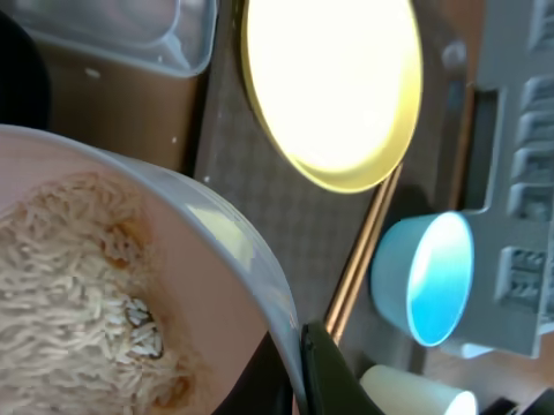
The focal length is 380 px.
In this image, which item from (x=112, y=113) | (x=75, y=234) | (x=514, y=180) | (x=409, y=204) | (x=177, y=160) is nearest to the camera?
(x=75, y=234)

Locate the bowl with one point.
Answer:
(209, 248)

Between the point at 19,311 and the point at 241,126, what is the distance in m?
0.15

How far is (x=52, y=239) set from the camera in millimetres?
120

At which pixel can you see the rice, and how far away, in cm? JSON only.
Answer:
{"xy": [30, 277], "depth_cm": 12.2}

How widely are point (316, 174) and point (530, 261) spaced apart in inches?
10.72

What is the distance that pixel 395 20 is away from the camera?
300mm

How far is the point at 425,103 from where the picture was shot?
14.71 inches

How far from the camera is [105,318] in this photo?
129 mm

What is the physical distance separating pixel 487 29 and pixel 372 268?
1.126 ft

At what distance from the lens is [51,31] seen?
6.60 inches

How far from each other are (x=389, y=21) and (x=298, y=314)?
0.24 metres

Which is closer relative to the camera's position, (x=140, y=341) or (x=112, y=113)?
(x=140, y=341)

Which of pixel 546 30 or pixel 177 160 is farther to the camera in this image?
pixel 546 30

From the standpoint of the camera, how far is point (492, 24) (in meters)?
0.44

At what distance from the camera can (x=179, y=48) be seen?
20.4cm

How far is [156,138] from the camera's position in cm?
20.1

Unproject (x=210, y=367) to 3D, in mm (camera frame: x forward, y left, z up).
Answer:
(128, 22, -54)

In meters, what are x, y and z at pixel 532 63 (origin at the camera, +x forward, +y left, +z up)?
(0.402, -0.285, 0.160)
